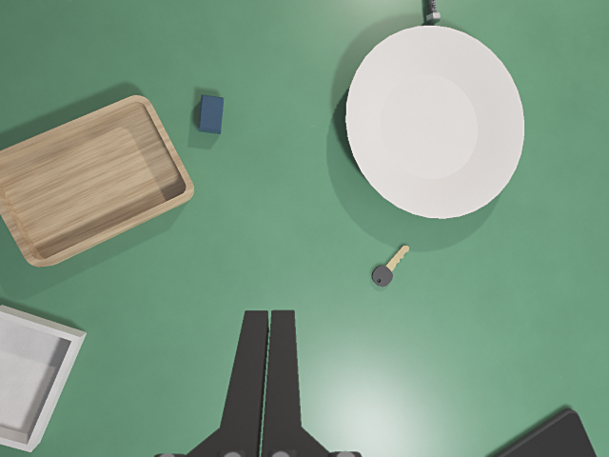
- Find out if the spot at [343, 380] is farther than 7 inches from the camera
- Yes
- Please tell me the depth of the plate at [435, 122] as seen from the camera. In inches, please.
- Roughly 16.3 inches
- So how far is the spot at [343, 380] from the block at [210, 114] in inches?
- Roughly 10.6 inches
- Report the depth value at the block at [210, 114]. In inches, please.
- Roughly 14.4 inches
